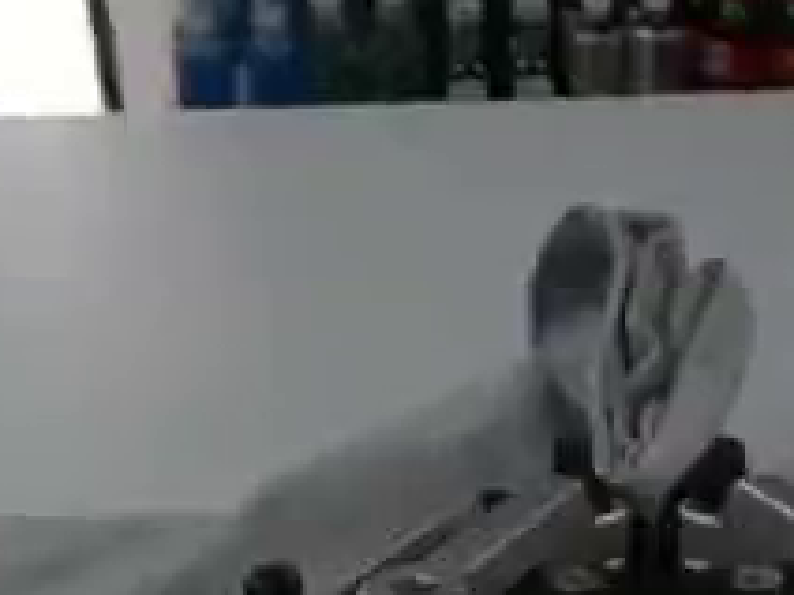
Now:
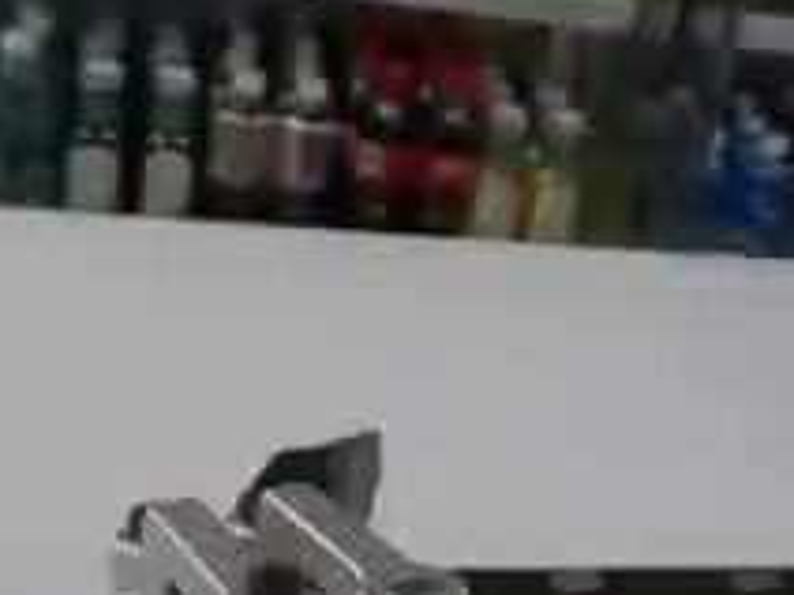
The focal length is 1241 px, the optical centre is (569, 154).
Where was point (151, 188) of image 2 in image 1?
hidden
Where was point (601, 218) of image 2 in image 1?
out of view
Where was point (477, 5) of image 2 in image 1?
out of view
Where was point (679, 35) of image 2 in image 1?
out of view
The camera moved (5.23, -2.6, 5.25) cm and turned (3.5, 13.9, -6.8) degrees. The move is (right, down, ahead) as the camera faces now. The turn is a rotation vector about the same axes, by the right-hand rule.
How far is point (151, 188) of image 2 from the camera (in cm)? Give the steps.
Match in image 1: hidden, so can't triangulate
Depth ≈ 130.2 cm
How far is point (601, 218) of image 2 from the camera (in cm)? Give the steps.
Match in image 1: out of view, so can't triangulate
Depth ≈ 144.9 cm
